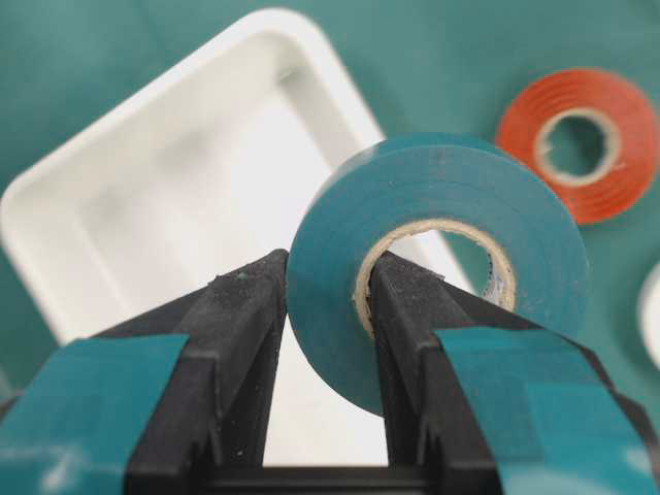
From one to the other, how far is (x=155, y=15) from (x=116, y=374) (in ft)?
1.098

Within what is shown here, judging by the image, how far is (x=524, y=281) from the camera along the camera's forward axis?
0.136m

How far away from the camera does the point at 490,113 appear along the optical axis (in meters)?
0.339

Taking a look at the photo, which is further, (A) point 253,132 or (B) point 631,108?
(A) point 253,132

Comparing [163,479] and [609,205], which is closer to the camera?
[163,479]

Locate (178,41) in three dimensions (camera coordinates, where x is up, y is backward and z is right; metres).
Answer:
(0.115, -0.375, -0.082)

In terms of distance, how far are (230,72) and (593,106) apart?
0.595ft

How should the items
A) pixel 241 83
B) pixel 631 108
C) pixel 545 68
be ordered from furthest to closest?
pixel 241 83
pixel 545 68
pixel 631 108

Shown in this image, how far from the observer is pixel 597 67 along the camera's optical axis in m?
0.322

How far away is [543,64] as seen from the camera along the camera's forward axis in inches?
12.91

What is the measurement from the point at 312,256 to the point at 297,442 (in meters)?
0.281

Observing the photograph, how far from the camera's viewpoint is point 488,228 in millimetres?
133

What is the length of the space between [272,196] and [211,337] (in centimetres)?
28.0

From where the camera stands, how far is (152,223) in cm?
39.8

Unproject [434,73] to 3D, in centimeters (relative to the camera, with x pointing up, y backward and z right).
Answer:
(8.8, -34.3, 5.9)

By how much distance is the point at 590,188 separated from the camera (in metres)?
0.314

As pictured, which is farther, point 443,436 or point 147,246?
point 147,246

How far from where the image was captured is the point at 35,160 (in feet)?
1.353

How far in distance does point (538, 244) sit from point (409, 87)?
0.230 meters

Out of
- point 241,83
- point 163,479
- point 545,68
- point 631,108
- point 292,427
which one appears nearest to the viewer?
point 163,479

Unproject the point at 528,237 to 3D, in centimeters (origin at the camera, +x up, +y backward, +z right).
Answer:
(0.1, -13.3, 4.2)

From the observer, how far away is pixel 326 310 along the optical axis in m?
0.145
